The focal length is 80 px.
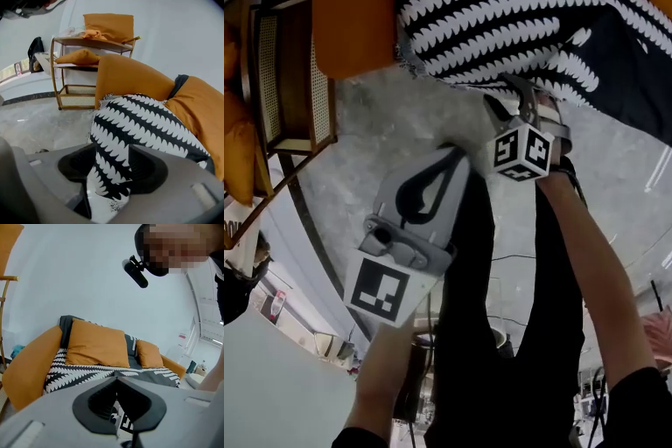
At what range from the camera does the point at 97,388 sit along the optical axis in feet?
0.227

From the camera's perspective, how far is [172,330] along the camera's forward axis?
1.501 meters

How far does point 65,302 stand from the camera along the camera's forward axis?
65.2 centimetres

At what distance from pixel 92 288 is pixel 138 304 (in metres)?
0.605

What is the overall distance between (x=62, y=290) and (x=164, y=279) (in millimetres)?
1571

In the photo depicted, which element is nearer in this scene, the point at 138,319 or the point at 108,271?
the point at 108,271

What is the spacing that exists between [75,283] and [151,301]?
1021mm

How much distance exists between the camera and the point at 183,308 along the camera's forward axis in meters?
1.542

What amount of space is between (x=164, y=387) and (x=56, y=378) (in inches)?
16.53

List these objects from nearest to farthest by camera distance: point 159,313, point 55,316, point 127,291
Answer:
point 55,316
point 127,291
point 159,313

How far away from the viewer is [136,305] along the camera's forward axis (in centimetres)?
95.7

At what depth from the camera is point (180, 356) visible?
1.420 meters

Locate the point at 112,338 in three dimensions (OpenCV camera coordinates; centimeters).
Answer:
(0.0, 2.3, 69.3)

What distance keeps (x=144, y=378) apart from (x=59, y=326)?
2.836ft

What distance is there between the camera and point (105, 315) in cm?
84.8

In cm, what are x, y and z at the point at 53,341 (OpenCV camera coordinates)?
(-33.0, 2.9, 38.6)

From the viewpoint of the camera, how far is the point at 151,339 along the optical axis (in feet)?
4.147

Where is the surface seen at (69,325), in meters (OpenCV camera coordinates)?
(-0.370, -0.095, 0.630)

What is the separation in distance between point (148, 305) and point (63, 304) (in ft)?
3.536

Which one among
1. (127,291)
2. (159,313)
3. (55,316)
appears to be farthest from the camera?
(159,313)

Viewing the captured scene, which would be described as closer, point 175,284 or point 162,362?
point 162,362

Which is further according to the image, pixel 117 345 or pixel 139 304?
pixel 139 304

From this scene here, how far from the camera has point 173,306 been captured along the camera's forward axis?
1.291 meters
